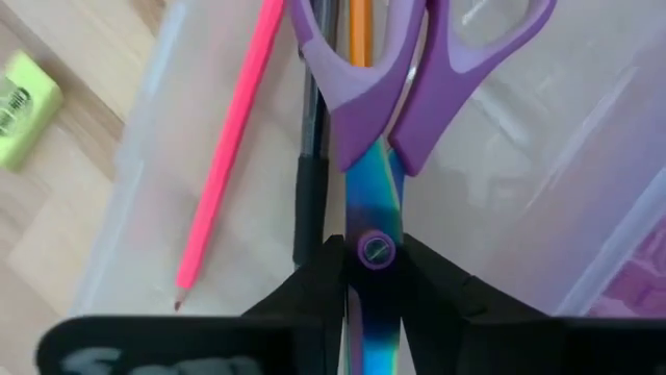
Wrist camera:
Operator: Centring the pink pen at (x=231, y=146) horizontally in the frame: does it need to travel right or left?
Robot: Right.
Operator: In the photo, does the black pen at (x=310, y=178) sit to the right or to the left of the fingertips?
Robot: Left.
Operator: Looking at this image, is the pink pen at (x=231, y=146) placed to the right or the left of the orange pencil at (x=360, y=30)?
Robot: Left.
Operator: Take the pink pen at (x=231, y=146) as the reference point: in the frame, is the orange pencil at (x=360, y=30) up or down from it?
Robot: Up.
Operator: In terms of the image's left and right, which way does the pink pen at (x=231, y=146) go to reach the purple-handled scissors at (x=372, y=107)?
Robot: Right.
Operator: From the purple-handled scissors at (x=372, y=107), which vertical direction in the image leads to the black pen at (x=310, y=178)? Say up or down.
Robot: Down.
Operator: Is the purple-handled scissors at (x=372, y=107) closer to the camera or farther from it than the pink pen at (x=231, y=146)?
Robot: Closer.
